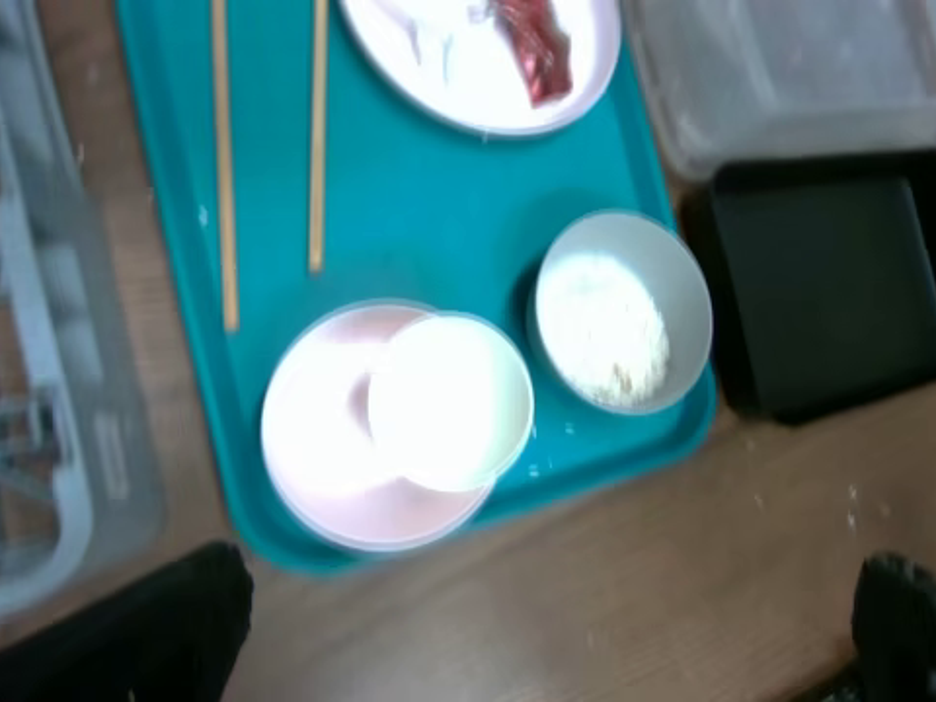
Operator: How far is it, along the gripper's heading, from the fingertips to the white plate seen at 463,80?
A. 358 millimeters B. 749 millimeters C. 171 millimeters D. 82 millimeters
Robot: A
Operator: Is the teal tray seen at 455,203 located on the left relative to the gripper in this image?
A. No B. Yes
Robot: B
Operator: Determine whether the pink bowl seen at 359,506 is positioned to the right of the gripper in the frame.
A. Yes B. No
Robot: B
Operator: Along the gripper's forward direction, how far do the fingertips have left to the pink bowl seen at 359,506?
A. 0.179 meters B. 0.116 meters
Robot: A
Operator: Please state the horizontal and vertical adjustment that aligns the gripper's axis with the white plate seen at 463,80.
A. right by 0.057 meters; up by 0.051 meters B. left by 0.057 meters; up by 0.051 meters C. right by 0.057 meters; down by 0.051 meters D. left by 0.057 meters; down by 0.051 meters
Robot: B
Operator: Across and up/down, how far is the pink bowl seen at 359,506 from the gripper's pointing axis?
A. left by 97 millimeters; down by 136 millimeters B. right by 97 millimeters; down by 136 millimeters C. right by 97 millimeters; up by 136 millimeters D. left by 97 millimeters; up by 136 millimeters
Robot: A
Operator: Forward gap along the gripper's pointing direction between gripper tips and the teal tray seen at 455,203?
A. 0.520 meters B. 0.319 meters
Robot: B
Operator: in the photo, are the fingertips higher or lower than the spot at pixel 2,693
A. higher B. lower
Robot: A
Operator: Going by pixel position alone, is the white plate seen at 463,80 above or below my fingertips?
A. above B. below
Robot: A
